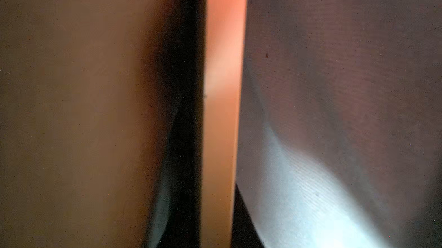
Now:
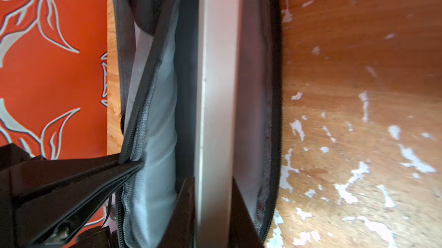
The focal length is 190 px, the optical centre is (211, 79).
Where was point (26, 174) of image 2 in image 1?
moved
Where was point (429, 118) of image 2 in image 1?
out of view
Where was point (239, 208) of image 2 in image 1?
on the gripper
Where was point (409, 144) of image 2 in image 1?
out of view
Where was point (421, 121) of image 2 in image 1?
out of view
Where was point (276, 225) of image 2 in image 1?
out of view
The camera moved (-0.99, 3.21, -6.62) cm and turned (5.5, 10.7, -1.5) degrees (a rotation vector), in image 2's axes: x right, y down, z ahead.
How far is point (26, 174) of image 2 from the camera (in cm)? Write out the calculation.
In image 1: it moved, so can't triangulate
Depth by eye ~ 13.4 cm
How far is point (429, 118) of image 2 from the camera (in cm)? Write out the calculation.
In image 1: out of view, so can't triangulate
Depth by eye ~ 12.9 cm
